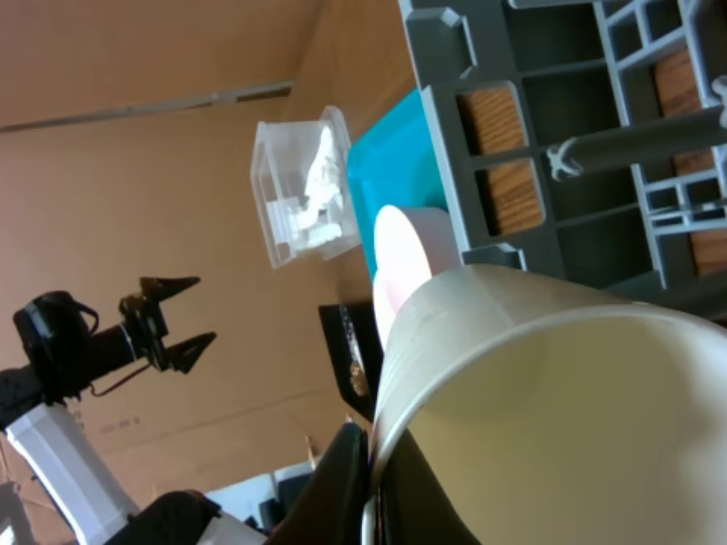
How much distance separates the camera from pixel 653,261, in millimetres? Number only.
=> 209
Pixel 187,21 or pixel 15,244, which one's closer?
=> pixel 187,21
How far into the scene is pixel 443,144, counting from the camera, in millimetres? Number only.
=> 190
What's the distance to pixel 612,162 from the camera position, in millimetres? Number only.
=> 143
